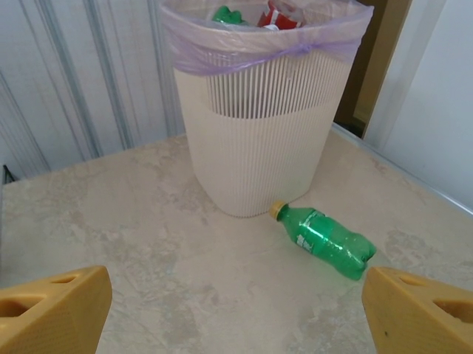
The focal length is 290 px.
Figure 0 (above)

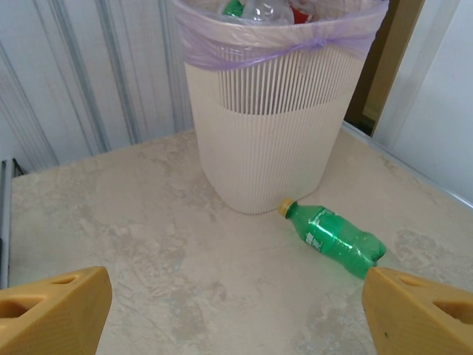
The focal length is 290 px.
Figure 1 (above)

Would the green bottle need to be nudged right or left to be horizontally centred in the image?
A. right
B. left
B.

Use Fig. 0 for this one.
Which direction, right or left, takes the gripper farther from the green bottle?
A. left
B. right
A.

